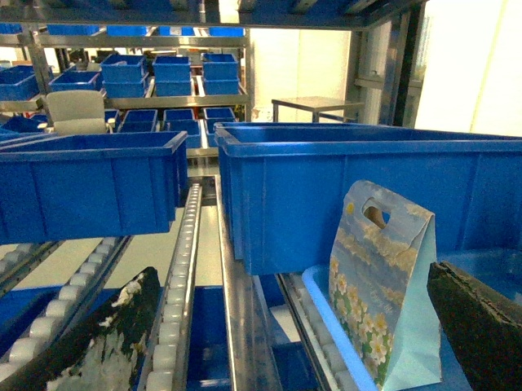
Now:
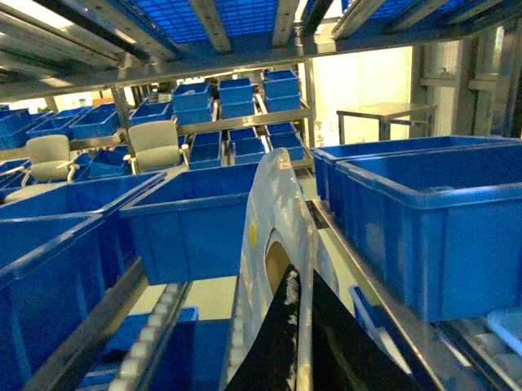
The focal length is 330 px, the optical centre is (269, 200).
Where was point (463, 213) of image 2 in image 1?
[285, 167]
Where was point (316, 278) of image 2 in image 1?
on the gripper
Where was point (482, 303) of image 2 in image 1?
[307, 260]
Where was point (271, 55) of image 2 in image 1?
[172, 18]
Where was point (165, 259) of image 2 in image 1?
[17, 215]
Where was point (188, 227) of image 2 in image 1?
[43, 181]
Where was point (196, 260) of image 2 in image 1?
[54, 218]
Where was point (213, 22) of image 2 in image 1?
out of view
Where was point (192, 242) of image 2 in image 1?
[48, 197]
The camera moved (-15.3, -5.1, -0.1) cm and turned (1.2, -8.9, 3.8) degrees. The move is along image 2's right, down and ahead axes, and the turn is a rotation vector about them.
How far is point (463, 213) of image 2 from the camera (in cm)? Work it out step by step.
Match in image 1: (285, 167)
Lens distortion: small
Without the rotation = (285, 167) rotated by (-1.2, 8.9, -3.8) degrees = (335, 171)
Parallax in x = 335 - 463 = -128 px
Pixels from centre = 335 - 269 = 66 px
Depth = (focal length × move right - pixels from centre × move ahead) / parallax = (330 × (-15.3) - 66 × (-0.1)) / (-128) = (-5049 - (-6.6)) / (-128) = -5042.4 / (-128) = 39.4 cm
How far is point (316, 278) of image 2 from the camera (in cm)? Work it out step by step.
Match in image 1: it moves with the camera, so can't triangulate
Depth by eye ≈ 8.5 cm
